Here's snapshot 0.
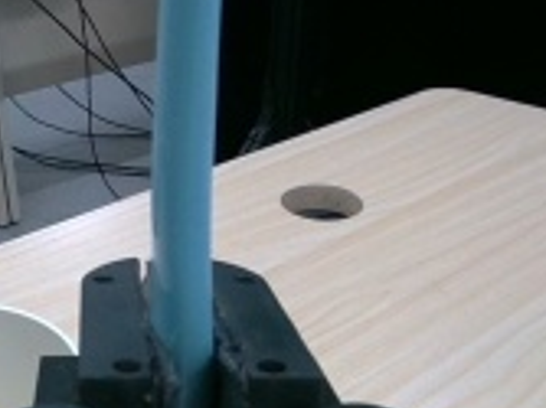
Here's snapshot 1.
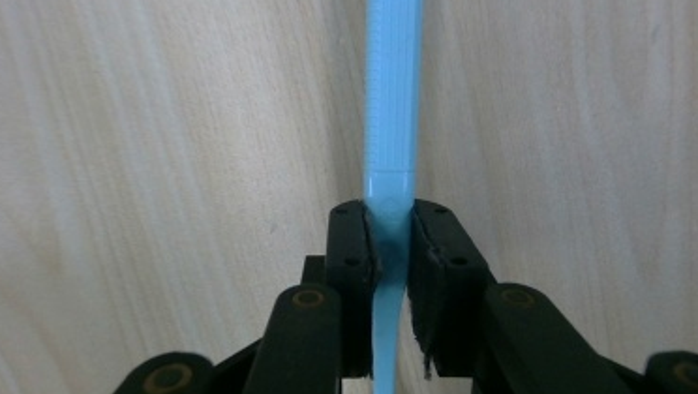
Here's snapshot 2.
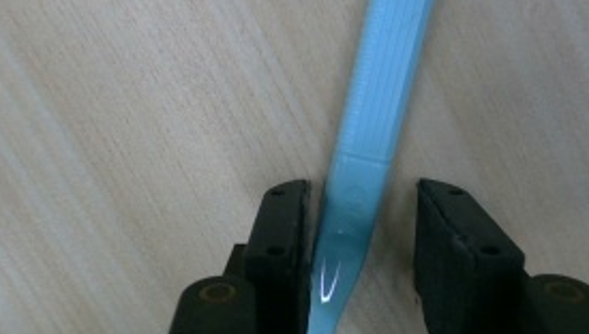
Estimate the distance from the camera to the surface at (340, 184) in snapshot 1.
119 mm

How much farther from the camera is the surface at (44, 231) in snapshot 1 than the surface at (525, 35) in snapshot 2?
29 mm

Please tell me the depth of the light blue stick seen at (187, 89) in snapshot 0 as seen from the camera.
75 mm

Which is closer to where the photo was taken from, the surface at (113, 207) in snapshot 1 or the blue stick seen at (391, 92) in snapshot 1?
the blue stick seen at (391, 92) in snapshot 1

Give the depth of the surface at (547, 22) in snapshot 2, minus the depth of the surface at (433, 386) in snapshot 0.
-214 mm

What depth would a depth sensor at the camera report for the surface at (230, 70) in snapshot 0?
1521 mm

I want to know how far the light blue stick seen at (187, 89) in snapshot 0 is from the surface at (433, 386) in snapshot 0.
259 mm

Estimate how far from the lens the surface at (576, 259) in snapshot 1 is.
120 mm

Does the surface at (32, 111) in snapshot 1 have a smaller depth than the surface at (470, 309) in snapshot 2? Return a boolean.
false

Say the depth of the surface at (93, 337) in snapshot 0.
83 mm

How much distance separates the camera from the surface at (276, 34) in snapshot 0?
1441 mm

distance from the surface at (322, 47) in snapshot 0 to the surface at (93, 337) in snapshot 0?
1413 mm

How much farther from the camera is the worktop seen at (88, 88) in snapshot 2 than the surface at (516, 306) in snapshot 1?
46 mm

